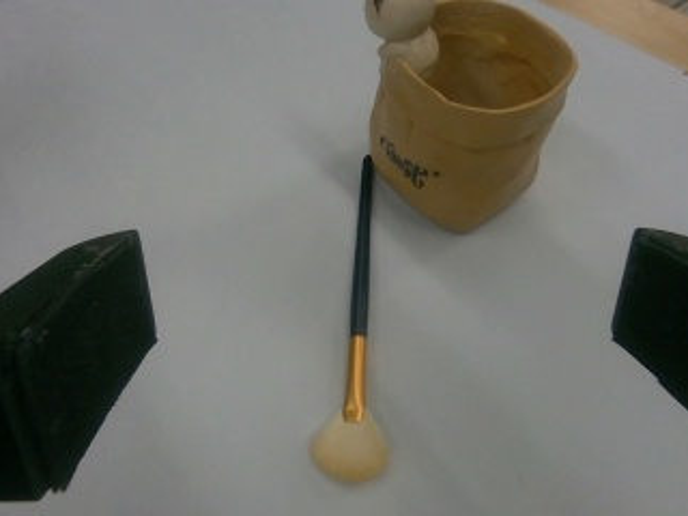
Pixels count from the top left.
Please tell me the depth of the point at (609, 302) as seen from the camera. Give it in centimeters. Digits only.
20.6
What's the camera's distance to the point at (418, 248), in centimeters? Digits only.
22.8
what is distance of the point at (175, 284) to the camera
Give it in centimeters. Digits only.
22.5
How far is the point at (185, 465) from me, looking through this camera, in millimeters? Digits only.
179
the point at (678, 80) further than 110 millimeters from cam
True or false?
True
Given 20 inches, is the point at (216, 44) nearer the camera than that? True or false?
True
